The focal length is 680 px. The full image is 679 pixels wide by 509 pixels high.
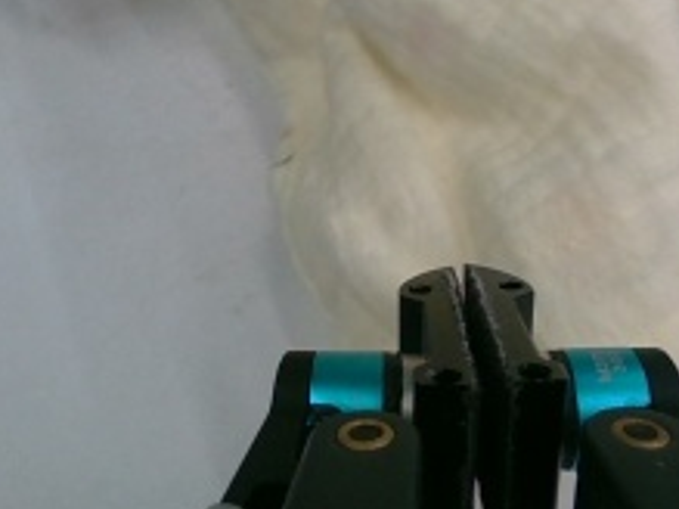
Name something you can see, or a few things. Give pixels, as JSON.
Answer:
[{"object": "crinkled weave", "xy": [510, 100]}]

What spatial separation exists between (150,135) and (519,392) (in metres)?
0.16

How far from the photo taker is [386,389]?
84 millimetres

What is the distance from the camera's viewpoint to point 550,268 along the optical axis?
0.17 m

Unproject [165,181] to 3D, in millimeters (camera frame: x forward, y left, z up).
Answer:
(199, 49, 21)

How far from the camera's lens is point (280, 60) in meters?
0.22

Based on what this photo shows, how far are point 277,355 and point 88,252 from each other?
0.06 m

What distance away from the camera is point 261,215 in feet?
0.62

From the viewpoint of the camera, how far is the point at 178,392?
16.1cm

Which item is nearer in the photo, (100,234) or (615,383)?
(615,383)

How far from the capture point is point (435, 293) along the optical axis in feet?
0.34

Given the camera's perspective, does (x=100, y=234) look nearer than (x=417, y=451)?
No

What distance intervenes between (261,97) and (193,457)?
11.5 centimetres

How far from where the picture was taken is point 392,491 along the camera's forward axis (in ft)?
0.20

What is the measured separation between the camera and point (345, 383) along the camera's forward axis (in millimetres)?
84

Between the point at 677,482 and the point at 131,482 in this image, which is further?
the point at 131,482

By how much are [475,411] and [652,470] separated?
22 millimetres

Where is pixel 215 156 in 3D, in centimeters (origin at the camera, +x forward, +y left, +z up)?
(20.4, 3.6, 2.8)
